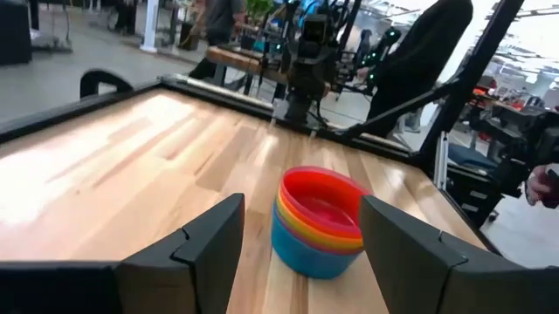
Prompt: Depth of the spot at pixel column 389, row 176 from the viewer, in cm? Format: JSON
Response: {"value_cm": 64.6}

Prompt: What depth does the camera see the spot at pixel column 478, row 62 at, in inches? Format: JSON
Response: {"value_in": 25.3}

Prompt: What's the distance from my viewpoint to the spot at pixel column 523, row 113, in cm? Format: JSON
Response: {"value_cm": 76.7}

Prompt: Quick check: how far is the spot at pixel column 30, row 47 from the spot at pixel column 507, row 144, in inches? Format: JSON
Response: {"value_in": 169.7}

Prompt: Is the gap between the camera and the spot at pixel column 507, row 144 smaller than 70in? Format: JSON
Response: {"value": true}

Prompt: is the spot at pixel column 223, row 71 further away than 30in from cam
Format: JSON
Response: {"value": true}

